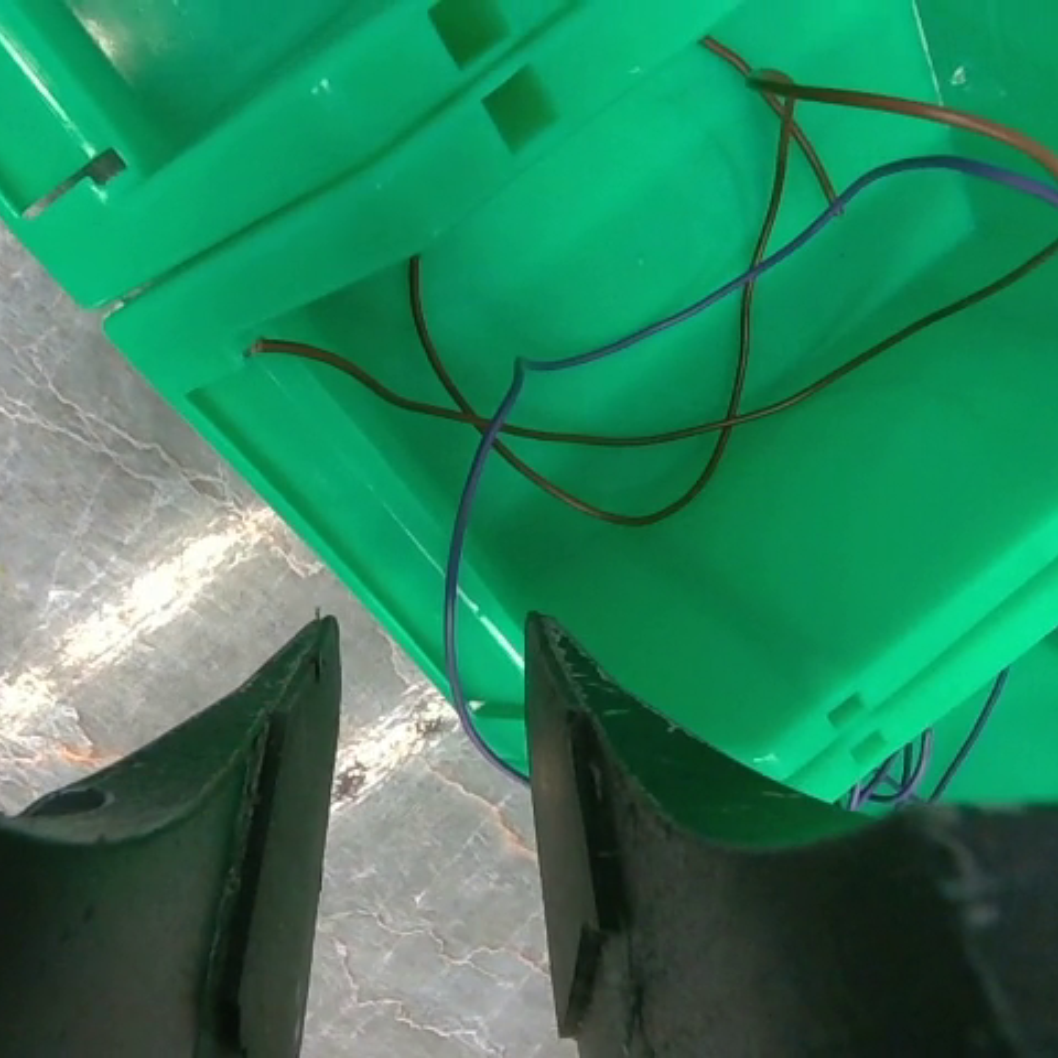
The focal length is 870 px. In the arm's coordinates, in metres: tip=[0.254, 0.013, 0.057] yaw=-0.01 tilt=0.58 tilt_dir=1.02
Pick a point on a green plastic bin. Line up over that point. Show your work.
Green plastic bin: at (230, 175)
Going straight down, the gripper lands at: (414, 624)
Error right in the image: about -0.029 m
Error up in the image: about 0.075 m
Image right, in the arm's axes = (cos(yaw), sin(yaw)) = (cos(-0.01), sin(-0.01)) = (1.000, -0.010)
Image up, in the arm's axes = (-sin(yaw), cos(yaw)) = (0.010, 1.000)
Move = error right * image right + error up * image up = -0.029 * (1.000, -0.010) + 0.075 * (0.010, 1.000) = (-0.028, 0.075) m
Target = tip + move = (0.254, 0.013) + (-0.028, 0.075) = (0.226, 0.088) m
Distance to move = sqrt((-0.028)^2 + 0.075^2) = 0.080 m
Lined up already (within 0.02 m)? 0.080 >= 0.02, so no
